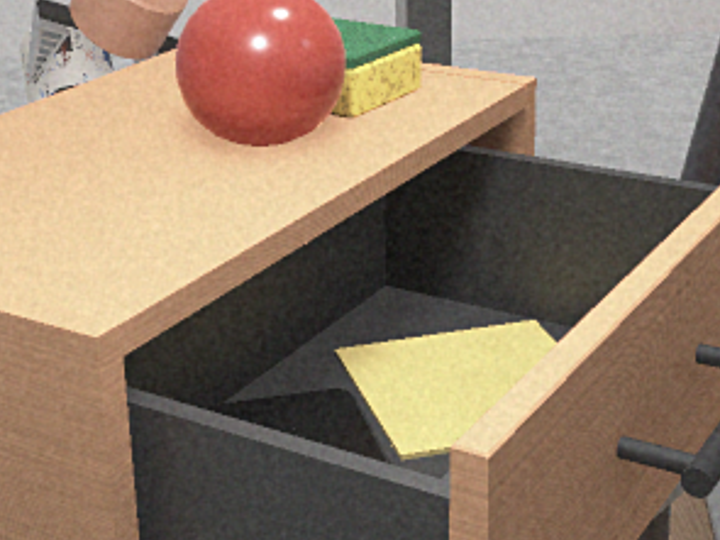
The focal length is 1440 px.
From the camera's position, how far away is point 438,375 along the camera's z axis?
653mm

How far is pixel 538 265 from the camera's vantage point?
699 millimetres

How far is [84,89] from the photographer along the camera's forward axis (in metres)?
0.695

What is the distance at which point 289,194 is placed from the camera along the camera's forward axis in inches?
21.79

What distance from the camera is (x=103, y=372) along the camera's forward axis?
0.446 metres

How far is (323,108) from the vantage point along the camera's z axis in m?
0.590
